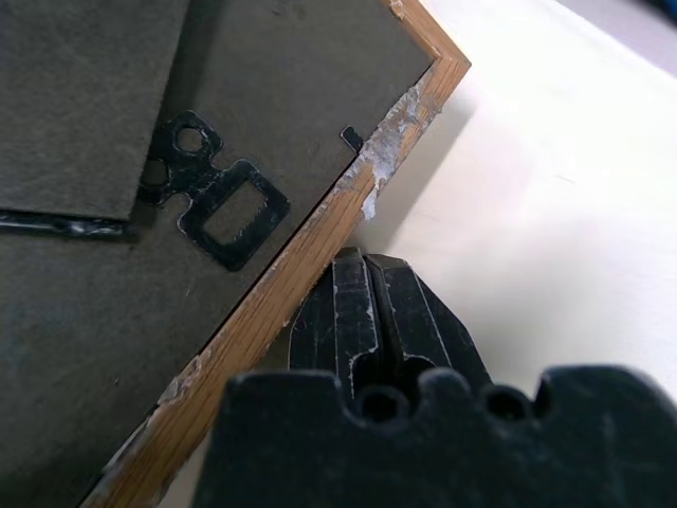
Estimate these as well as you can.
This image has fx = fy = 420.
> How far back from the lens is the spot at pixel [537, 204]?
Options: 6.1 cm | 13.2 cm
13.2 cm
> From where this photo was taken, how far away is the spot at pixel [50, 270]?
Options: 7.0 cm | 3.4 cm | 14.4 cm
7.0 cm
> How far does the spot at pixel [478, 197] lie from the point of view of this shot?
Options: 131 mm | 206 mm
131 mm
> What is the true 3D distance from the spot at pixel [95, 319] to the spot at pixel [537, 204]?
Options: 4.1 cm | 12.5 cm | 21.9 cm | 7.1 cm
12.5 cm
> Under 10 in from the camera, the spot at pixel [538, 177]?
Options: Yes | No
Yes
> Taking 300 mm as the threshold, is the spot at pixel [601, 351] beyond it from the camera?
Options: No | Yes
No
